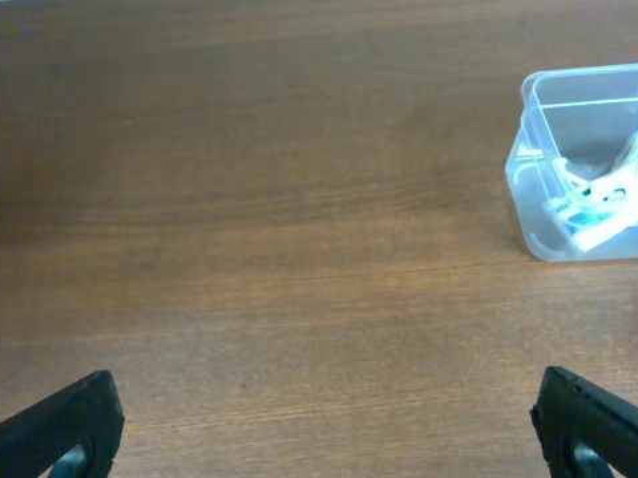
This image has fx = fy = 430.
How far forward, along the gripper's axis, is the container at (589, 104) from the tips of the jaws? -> 30.4cm from the fingertips.
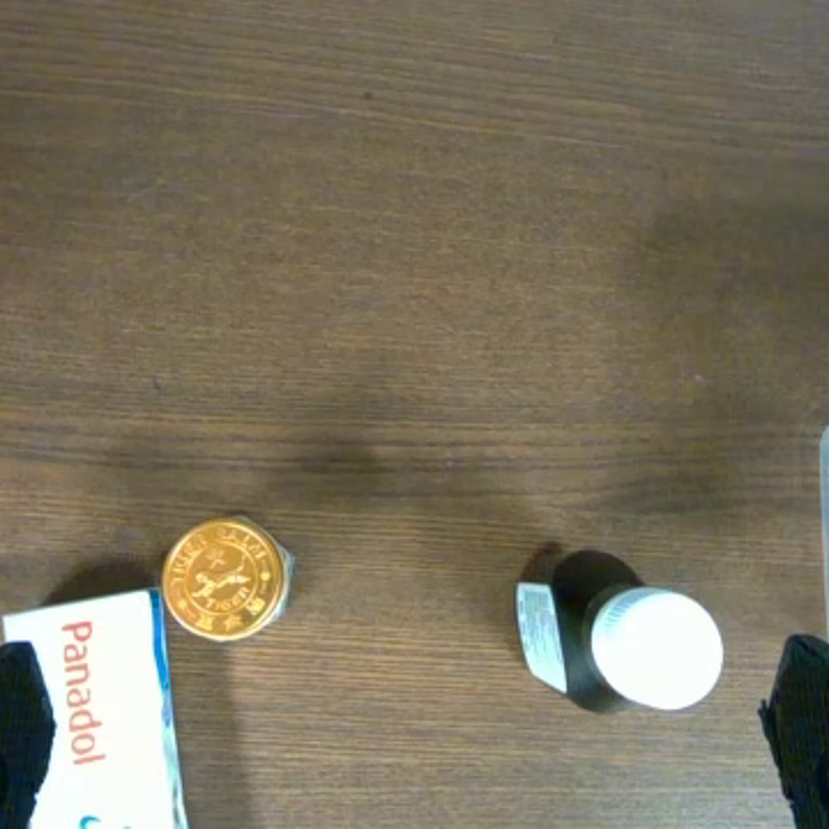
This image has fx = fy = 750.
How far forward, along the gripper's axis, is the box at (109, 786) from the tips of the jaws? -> 9.7cm from the fingertips.
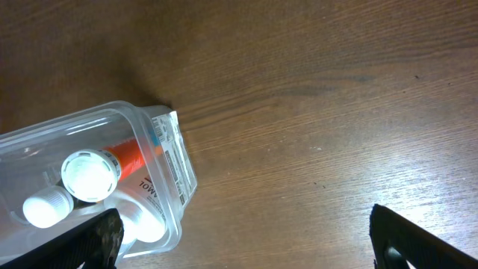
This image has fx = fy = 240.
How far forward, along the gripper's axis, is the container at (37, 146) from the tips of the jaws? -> 20.8cm from the fingertips.
